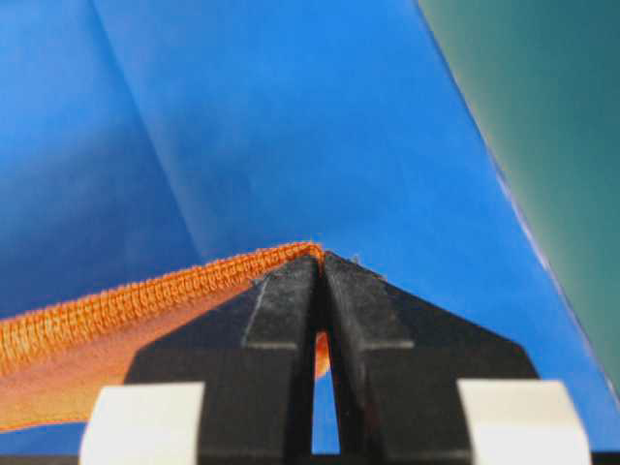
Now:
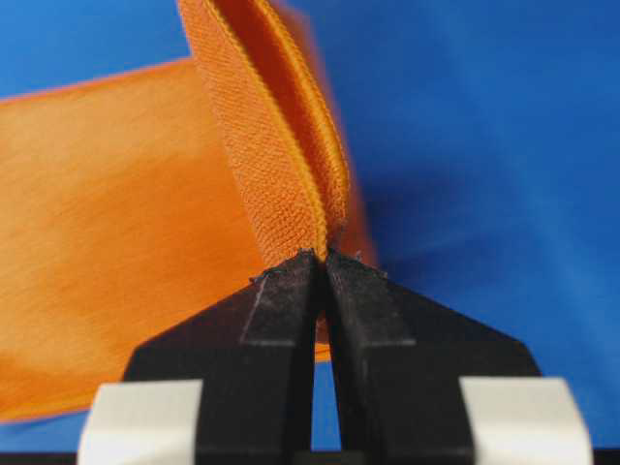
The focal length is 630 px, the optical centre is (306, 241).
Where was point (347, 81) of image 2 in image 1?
[50, 264]
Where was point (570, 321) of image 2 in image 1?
out of view
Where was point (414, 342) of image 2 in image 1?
on the gripper
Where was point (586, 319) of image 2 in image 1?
out of view
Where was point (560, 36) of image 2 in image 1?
[252, 199]
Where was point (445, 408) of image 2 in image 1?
on the gripper
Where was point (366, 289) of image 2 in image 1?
on the gripper
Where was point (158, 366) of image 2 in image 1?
on the gripper
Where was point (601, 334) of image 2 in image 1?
out of view
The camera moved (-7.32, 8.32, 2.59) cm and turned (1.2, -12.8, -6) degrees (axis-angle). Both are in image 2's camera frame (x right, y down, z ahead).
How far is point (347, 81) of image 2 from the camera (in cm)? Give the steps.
In image 1: (50, 264)
Lens distortion: small
With the camera's turn undone = (50, 264) rotated by (-1.2, 12.8, 6) degrees = (201, 257)
Shift in y = 257 - 81 = 176 px
Pixels from centre = 257 - 241 = 16 px
Depth = (focal length · move down - pixels from centre · move ahead) / shift = (630 · 8.32 - 16 · 2.59) / 176 = (5241.6 - 41.44) / 176 = 5200.16 / 176 = 29.5 cm
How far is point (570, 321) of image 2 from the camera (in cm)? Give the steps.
In image 1: out of view, so can't triangulate
Depth ≈ 25.9 cm
